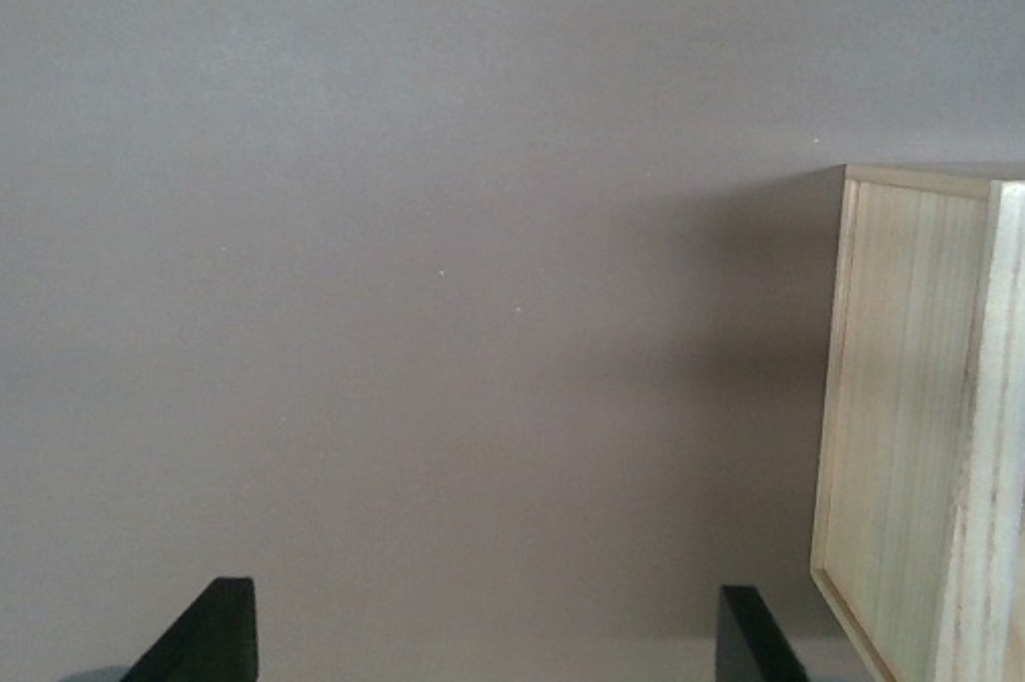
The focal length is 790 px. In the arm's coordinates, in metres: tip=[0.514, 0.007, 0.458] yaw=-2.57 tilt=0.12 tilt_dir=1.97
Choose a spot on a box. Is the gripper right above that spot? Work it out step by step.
Box: at (987, 510)
Going straight down, the gripper lands at: (535, 292)
Offset right in the image ≈ 0.252 m
Offset up in the image ≈ -0.094 m
Image right, in the arm's axes = (cos(yaw), sin(yaw)) = (cos(-2.57), sin(-2.57)) = (-0.841, -0.541)
Image up, in the arm's axes = (-sin(yaw), cos(yaw)) = (0.541, -0.841)
Move = offset right × image right + offset up × image up = 0.252 × (-0.841, -0.541) + (-0.094) × (0.541, -0.841) = (-0.263, -0.057) m
New position = tip + move = (0.514, 0.007) + (-0.263, -0.057) = (0.251, -0.050) m
Distance to move = √((-0.263)² + (-0.057)²) = 0.269 m
Lined up (within 0.02 m)? 0.269 ≥ 0.02, so no
